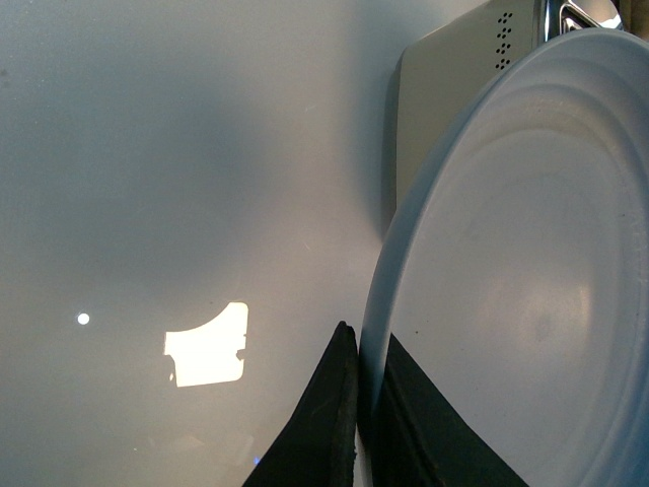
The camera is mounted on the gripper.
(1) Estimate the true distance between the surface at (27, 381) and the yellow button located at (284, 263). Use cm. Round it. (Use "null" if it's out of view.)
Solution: null
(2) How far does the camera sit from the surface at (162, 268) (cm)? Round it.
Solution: 32 cm
